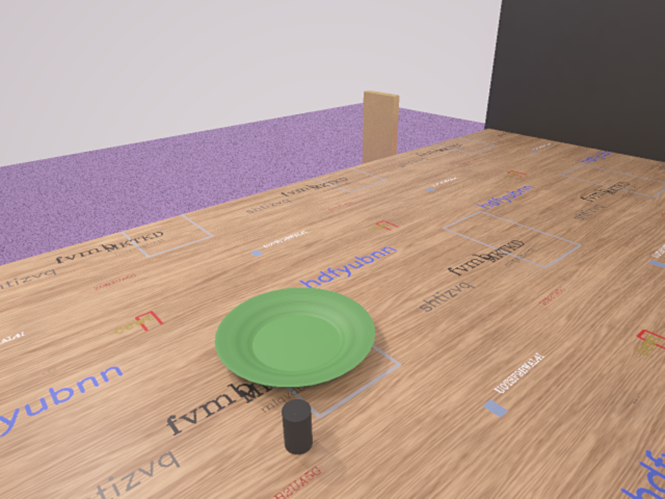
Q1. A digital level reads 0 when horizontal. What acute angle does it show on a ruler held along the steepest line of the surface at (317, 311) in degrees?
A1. 29

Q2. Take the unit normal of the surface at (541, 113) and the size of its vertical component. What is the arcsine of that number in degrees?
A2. 0

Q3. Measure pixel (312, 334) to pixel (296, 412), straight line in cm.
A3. 12.1

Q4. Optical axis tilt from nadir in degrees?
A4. 63

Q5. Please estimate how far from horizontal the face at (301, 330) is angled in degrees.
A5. 0

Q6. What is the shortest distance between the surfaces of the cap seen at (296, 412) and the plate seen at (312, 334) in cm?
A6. 2.7

